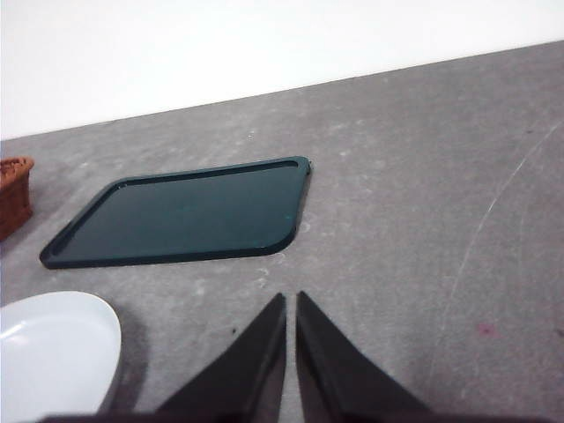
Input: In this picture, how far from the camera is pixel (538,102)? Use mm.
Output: About 449 millimetres.
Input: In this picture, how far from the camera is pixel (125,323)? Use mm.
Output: About 305 millimetres.
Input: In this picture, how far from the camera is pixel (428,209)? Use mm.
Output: About 336 millimetres.
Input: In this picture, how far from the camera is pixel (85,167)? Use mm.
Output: About 611 millimetres.
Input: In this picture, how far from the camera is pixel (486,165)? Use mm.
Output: About 370 millimetres.
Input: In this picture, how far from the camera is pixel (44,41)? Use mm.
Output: About 728 millimetres.
